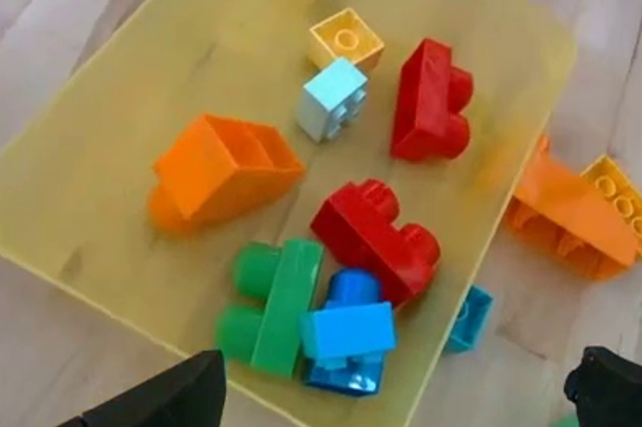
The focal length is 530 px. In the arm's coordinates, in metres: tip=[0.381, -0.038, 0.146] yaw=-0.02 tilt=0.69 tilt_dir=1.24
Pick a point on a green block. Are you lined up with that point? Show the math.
Green block: pixel (273, 271)
Where the gripper would land if lowered vertically: (292, 410)
Offset right in the picture ≈ -0.013 m
Offset up in the picture ≈ 0.062 m
Picture right, in the arm's axes = (cos(yaw), sin(yaw)) = (cos(-0.02), sin(-0.02)) = (1.000, -0.020)
Picture up, in the arm's axes = (-sin(yaw), cos(yaw)) = (0.020, 1.000)
Move = offset right × picture right + offset up × picture up = -0.013 × (1.000, -0.020) + 0.062 × (0.020, 1.000) = (-0.012, 0.062) m
Target = tip + move = (0.381, -0.038) + (-0.012, 0.062) = (0.369, 0.024) m
Length of the move = √((-0.012)² + 0.062²) = 0.063 m
Lined up (within 0.02 m)? 0.063 ≥ 0.02, so no
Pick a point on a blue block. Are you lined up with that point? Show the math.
Blue block: pixel (335, 91)
Where the gripper would land if lowered vertically: (292, 410)
Offset right in the picture ≈ 0.014 m
Offset up in the picture ≈ 0.160 m
Picture right, in the arm's axes = (cos(yaw), sin(yaw)) = (cos(-0.02), sin(-0.02)) = (1.000, -0.020)
Picture up, in the arm's axes = (-sin(yaw), cos(yaw)) = (0.020, 1.000)
Move = offset right × picture right + offset up × picture up = 0.014 × (1.000, -0.020) + 0.160 × (0.020, 1.000) = (0.017, 0.160) m
Target = tip + move = (0.381, -0.038) + (0.017, 0.160) = (0.398, 0.122) m
Length of the move = √(0.017² + 0.160²) = 0.161 m
Lined up (within 0.02 m)? 0.161 ≥ 0.02, so no
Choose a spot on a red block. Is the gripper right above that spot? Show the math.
Red block: pixel (374, 247)
Where the gripper would land if lowered vertically: (292, 410)
Offset right in the picture ≈ 0.033 m
Offset up in the picture ≈ 0.076 m
Picture right, in the arm's axes = (cos(yaw), sin(yaw)) = (cos(-0.02), sin(-0.02)) = (1.000, -0.020)
Picture up, in the arm's axes = (-sin(yaw), cos(yaw)) = (0.020, 1.000)
Move = offset right × picture right + offset up × picture up = 0.033 × (1.000, -0.020) + 0.076 × (0.020, 1.000) = (0.035, 0.075) m
Target = tip + move = (0.381, -0.038) + (0.035, 0.075) = (0.416, 0.037) m
Length of the move = √(0.035² + 0.075²) = 0.083 m
Lined up (within 0.02 m)? 0.083 ≥ 0.02, so no
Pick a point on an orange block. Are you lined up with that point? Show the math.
Orange block: pixel (226, 169)
Where the gripper would land if lowered vertically: (292, 410)
Offset right in the picture ≈ -0.038 m
Offset up in the picture ≈ 0.096 m
Picture right, in the arm's axes = (cos(yaw), sin(yaw)) = (cos(-0.02), sin(-0.02)) = (1.000, -0.020)
Picture up, in the arm's axes = (-sin(yaw), cos(yaw)) = (0.020, 1.000)
Move = offset right × picture right + offset up × picture up = -0.038 × (1.000, -0.020) + 0.096 × (0.020, 1.000) = (-0.036, 0.097) m
Target = tip + move = (0.381, -0.038) + (-0.036, 0.097) = (0.345, 0.059) m
Length of the move = √((-0.036)² + 0.097²) = 0.103 m
Lined up (within 0.02 m)? 0.103 ≥ 0.02, so no
